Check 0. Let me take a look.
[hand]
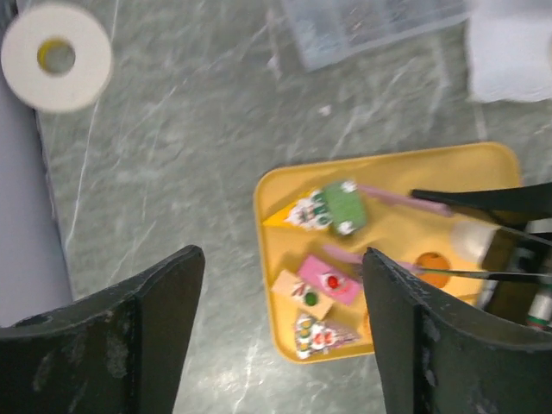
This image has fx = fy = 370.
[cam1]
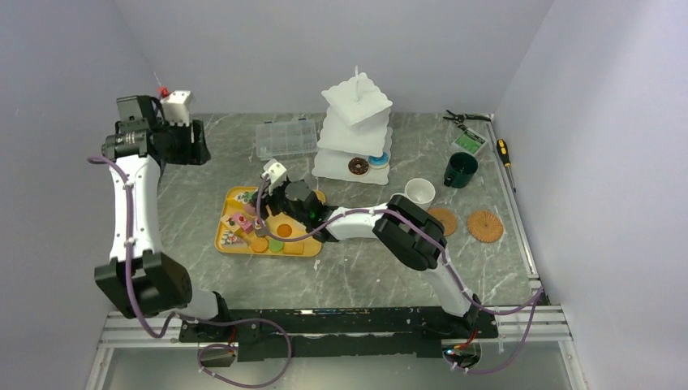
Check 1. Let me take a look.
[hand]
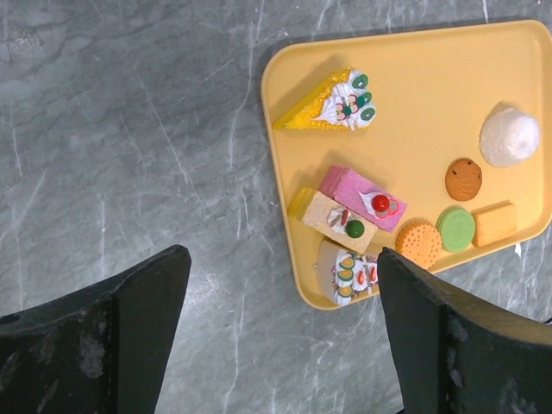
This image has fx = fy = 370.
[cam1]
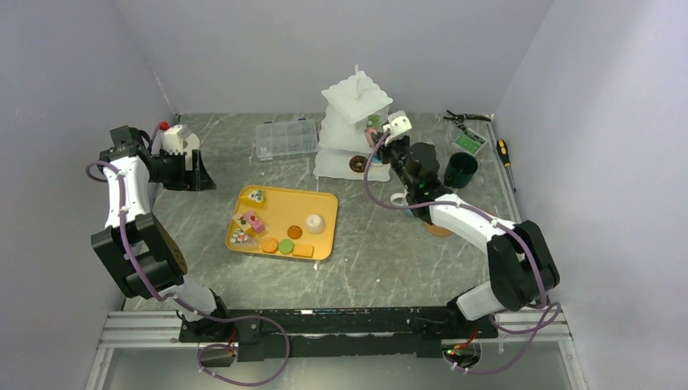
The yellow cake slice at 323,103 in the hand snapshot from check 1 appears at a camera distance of 26.8 cm.
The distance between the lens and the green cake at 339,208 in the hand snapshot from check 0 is 38.6 cm.
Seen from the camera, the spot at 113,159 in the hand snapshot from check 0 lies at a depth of 43.7 cm.
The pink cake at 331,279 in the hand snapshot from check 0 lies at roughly 38.7 cm from the camera.
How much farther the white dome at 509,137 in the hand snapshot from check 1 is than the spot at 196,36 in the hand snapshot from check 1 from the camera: 6.7 cm.
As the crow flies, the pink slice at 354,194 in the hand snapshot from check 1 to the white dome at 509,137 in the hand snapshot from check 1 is 17.5 cm.
